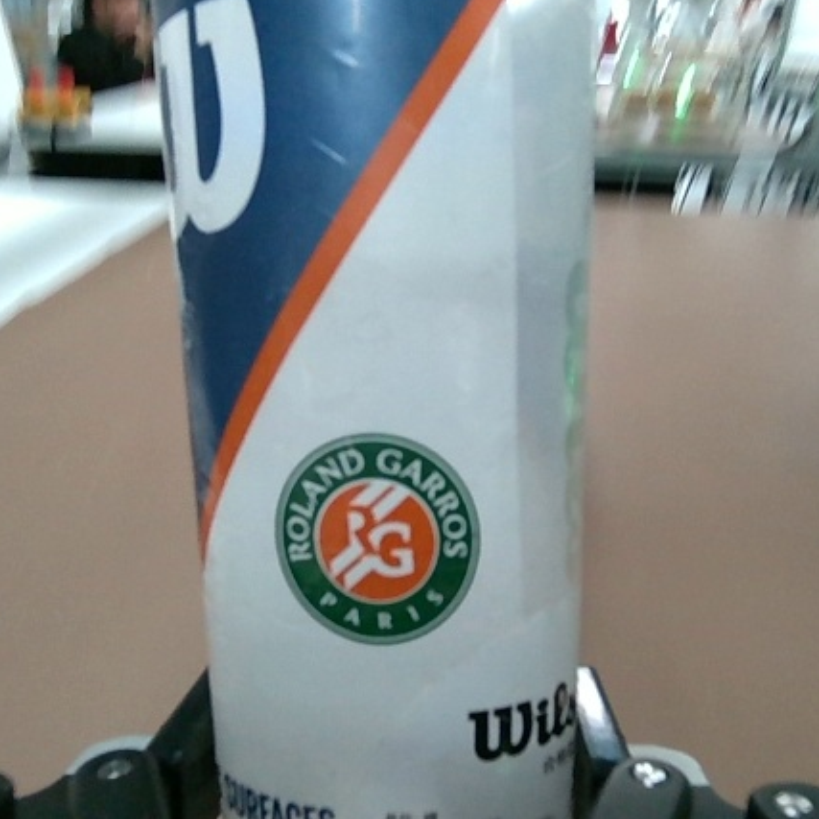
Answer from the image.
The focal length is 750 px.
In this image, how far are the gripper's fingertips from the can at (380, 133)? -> It measures 12.4 centimeters.
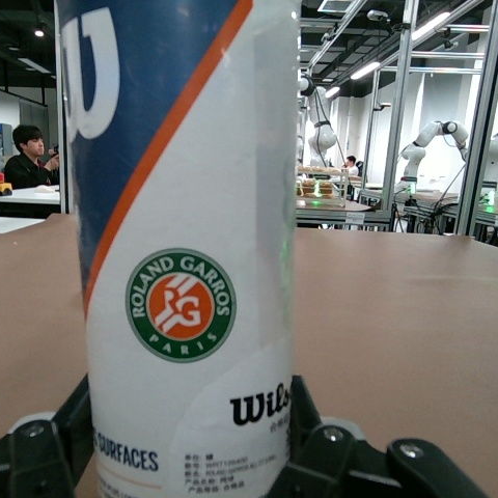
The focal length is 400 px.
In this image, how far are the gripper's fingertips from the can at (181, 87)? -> It measures 12.3 centimeters.
